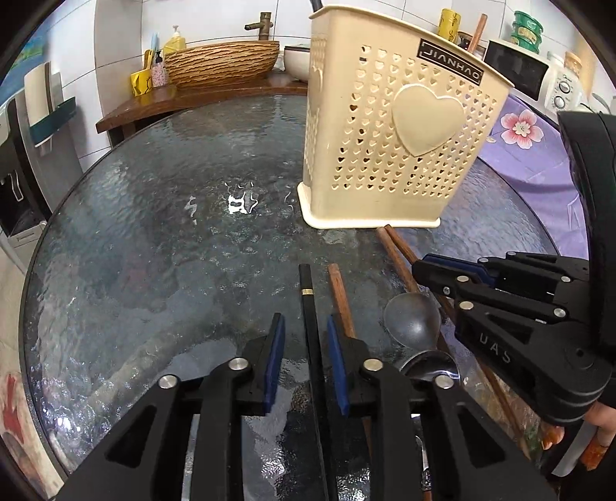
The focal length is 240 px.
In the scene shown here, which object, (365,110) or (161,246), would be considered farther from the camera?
(161,246)

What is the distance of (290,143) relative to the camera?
0.921ft

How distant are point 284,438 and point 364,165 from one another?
6.59 inches

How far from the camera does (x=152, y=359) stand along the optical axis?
0.108 meters

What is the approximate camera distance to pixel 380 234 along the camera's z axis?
0.187m

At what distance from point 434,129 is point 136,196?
27.3 cm

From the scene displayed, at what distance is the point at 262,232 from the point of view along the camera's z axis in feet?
0.582

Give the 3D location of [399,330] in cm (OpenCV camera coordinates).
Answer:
(5.8, 4.5, 13.7)

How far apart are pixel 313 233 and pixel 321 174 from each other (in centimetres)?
4.9

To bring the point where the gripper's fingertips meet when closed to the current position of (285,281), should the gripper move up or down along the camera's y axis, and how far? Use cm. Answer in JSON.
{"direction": "up", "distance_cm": 2.1}

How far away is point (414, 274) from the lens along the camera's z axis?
155 mm

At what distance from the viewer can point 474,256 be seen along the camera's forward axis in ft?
0.622

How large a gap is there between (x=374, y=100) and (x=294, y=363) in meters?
0.152

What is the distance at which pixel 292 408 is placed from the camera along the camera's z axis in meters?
0.105

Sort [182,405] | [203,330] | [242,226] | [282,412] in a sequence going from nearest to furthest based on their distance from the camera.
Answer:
[182,405]
[282,412]
[203,330]
[242,226]

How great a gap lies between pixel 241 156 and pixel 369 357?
252 millimetres

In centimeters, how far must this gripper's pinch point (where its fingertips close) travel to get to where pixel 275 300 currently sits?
2.6

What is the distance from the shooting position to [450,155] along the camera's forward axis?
14.1cm

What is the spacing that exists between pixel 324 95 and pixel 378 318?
13.6 centimetres

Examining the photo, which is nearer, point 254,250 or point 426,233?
point 254,250

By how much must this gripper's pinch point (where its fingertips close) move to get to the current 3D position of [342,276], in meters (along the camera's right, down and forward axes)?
(0.024, -0.023, 0.029)

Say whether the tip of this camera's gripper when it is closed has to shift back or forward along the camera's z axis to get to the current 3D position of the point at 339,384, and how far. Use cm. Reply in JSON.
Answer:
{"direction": "back", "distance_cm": 5.6}

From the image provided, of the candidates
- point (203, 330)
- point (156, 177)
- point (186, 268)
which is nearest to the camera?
point (203, 330)

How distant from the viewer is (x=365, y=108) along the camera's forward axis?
0.110 metres

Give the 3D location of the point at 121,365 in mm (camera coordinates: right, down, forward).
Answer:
(-114, 65, 100)

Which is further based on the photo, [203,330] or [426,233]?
[426,233]

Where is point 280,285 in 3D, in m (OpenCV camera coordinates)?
(-0.018, 0.017, 0.151)
